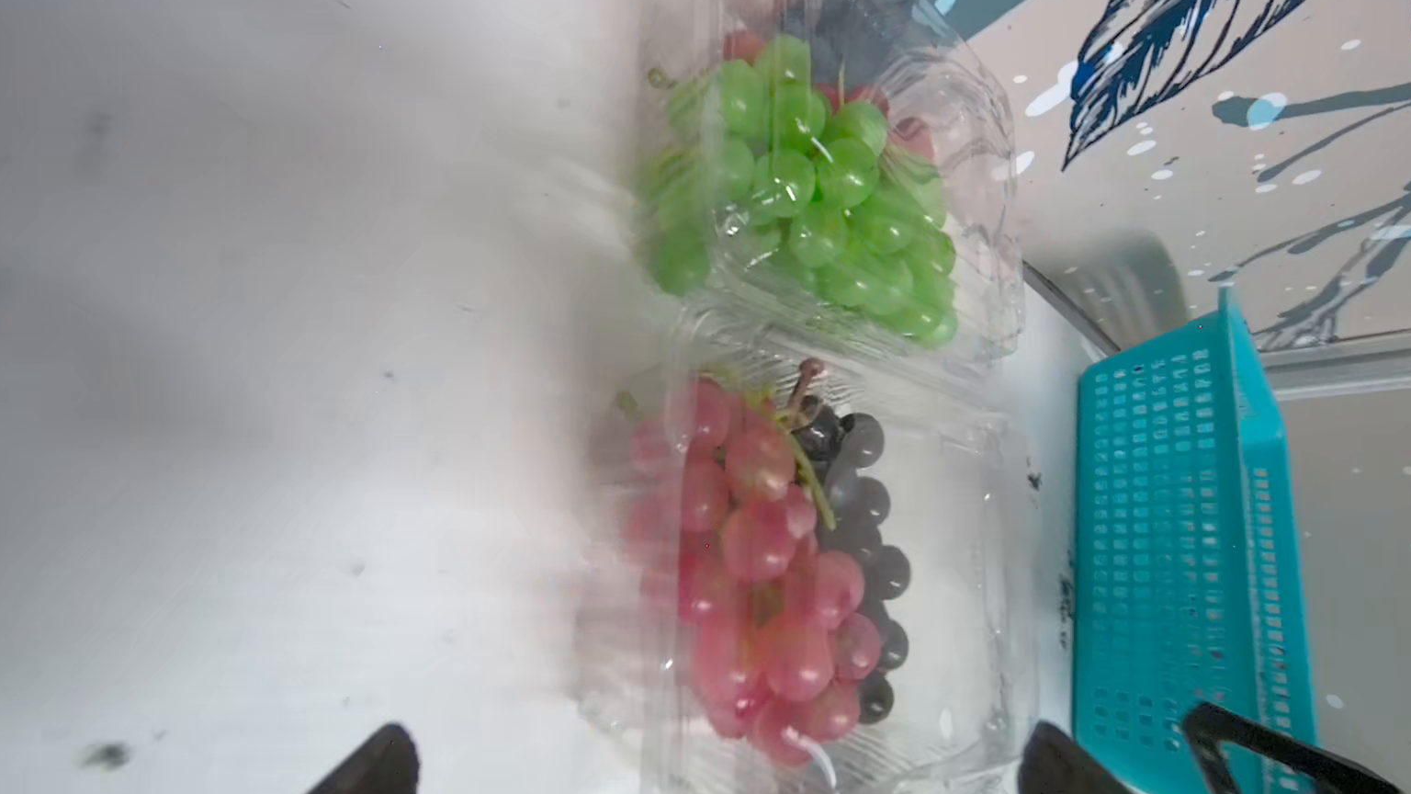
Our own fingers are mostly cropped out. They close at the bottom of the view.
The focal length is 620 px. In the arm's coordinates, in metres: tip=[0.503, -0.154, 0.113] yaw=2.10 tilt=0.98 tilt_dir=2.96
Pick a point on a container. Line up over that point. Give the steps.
Container: at (824, 181)
Where the gripper would land: (463, 669)
Error right in the picture ~ 0.064 m
Error up in the picture ~ 0.125 m
Picture right, in the arm's axes = (cos(yaw), sin(yaw)) = (cos(2.10), sin(2.10)) = (-0.505, 0.863)
Picture up, in the arm's axes = (-sin(yaw), cos(yaw)) = (-0.863, -0.505)
Move = error right * picture right + error up * picture up = 0.064 * (-0.505, 0.863) + 0.125 * (-0.863, -0.505) = (-0.140, -0.008) m
New position = tip + move = (0.503, -0.154) + (-0.140, -0.008) = (0.363, -0.162) m
Length of the move = sqrt((-0.140)**2 + (-0.008)**2) = 0.140 m
Already lined up (within 0.02 m)? 0.140 >= 0.02, so no
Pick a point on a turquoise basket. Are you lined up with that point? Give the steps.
Turquoise basket: at (1191, 591)
Where the gripper would land: (463, 669)
Error right in the picture ~ 0.428 m
Error up in the picture ~ 0.000 m
Picture right, in the arm's axes = (cos(yaw), sin(yaw)) = (cos(2.10), sin(2.10)) = (-0.505, 0.863)
Picture up, in the arm's axes = (-sin(yaw), cos(yaw)) = (-0.863, -0.505)
Move = error right * picture right + error up * picture up = 0.428 * (-0.505, 0.863) + 0.000 * (-0.863, -0.505) = (-0.216, 0.369) m
New position = tip + move = (0.503, -0.154) + (-0.216, 0.369) = (0.287, 0.215) m
Length of the move = sqrt((-0.216)**2 + 0.369**2) = 0.428 m
Lined up (within 0.02 m)? 0.428 >= 0.02, so no
